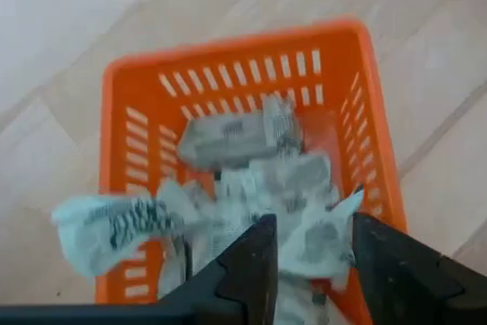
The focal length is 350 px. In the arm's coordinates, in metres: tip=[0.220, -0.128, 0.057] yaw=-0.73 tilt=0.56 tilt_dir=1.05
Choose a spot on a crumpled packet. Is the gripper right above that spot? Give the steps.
Crumpled packet: at (310, 235)
Where the gripper would land: (316, 226)
Error right in the image: about -0.003 m
Error up in the image: about -0.004 m
Image right, in the arm's axes = (cos(yaw), sin(yaw)) = (cos(-0.73), sin(-0.73)) = (0.745, -0.667)
Image up, in the arm's axes = (-sin(yaw), cos(yaw)) = (0.667, 0.745)
Move = error right * image right + error up * image up = -0.003 * (0.745, -0.667) + (-0.004) * (0.667, 0.745) = (-0.005, -0.001) m
Target = tip + move = (0.220, -0.128) + (-0.005, -0.001) = (0.215, -0.129) m
Distance to move = sqrt((-0.005)^2 + (-0.001)^2) = 0.005 m
Lined up (within 0.02 m)? 0.005 < 0.02, so yes
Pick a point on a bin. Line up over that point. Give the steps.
Bin: at (357, 138)
Where the gripper would land: (316, 226)
Error right in the image: about 0.019 m
Error up in the image: about 0.039 m
Image right, in the arm's axes = (cos(yaw), sin(yaw)) = (cos(-0.73), sin(-0.73)) = (0.745, -0.667)
Image up, in the arm's axes = (-sin(yaw), cos(yaw)) = (0.667, 0.745)
Move = error right * image right + error up * image up = 0.019 * (0.745, -0.667) + 0.039 * (0.667, 0.745) = (0.040, 0.016) m
Target = tip + move = (0.220, -0.128) + (0.040, 0.016) = (0.260, -0.112) m
Distance to move = sqrt(0.040^2 + 0.016^2) = 0.043 m
Already lined up (within 0.02 m)? 0.043 >= 0.02, so no
